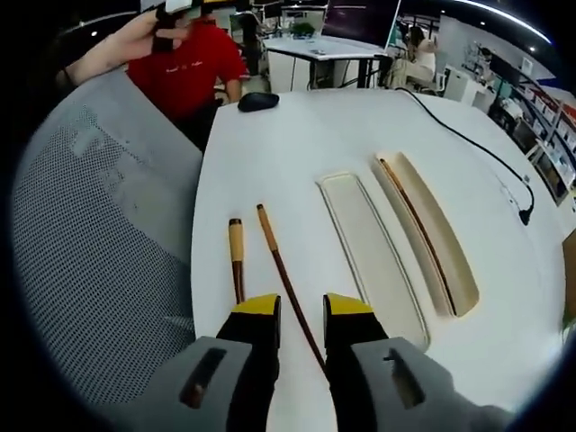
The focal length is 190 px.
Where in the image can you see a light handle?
(236, 240)

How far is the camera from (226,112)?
40.3cm

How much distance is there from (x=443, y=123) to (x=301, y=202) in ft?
1.445

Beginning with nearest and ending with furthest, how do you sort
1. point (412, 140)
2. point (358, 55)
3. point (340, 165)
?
1. point (340, 165)
2. point (412, 140)
3. point (358, 55)

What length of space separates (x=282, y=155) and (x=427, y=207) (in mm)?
224

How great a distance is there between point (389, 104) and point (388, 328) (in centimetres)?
49.2

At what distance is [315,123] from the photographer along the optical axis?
13.30 inches

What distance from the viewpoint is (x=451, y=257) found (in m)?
0.165

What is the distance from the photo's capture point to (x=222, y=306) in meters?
0.165

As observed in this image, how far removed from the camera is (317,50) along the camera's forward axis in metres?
0.381

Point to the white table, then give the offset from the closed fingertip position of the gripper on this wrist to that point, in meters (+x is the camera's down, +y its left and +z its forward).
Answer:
[297, 153], offset (-0.146, 0.011, 0.160)

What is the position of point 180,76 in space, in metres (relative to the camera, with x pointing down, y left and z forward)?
(-0.499, 0.428, 0.465)

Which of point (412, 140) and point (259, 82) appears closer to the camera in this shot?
point (412, 140)

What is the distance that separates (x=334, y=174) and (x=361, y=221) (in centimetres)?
8.1

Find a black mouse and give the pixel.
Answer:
(258,102)

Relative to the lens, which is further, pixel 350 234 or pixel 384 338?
pixel 350 234

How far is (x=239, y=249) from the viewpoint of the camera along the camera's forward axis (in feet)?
0.642

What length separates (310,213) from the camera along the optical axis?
0.729 feet

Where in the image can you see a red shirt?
(193, 67)

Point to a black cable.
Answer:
(470, 140)

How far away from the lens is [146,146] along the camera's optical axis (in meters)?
0.190

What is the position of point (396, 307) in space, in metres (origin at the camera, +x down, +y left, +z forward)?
(0.095, -0.098, 0.153)

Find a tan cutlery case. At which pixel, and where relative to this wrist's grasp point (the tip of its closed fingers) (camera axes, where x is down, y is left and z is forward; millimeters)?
(447, 262), offset (4, -164, 38)
